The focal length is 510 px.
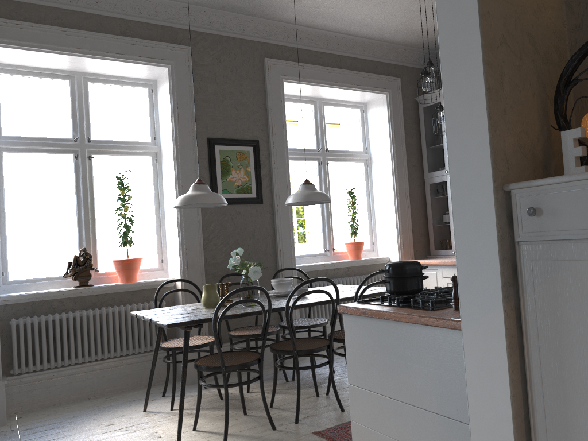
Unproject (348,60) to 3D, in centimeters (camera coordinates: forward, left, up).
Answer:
(558, -35, 175)

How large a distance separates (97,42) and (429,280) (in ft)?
12.6

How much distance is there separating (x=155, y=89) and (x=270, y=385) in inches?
113

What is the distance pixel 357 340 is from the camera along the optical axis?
225 cm

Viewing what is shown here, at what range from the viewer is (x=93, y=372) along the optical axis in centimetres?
416

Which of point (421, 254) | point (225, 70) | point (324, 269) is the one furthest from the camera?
point (421, 254)

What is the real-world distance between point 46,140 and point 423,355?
12.4 feet

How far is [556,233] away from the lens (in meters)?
1.42

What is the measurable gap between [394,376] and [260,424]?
1.56 meters

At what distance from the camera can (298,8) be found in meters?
4.70

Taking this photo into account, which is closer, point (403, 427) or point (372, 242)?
point (403, 427)

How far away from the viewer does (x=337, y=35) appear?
5.35 meters

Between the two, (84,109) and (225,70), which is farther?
(225,70)

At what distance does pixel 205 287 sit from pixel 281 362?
3.38 ft

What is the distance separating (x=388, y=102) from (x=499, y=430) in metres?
4.72

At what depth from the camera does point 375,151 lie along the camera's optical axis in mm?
6041

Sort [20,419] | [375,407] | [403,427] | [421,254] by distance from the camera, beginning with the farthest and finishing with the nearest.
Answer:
[421,254] > [20,419] > [375,407] > [403,427]

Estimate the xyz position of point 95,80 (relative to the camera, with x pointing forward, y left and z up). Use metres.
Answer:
(4.53, 1.96, 1.25)

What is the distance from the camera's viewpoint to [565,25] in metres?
1.81

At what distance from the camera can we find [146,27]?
14.5 ft

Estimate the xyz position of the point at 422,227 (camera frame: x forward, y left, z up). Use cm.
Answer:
(601, -126, -8)

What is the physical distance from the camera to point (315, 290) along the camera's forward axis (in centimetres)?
332

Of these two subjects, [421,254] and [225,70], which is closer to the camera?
[225,70]
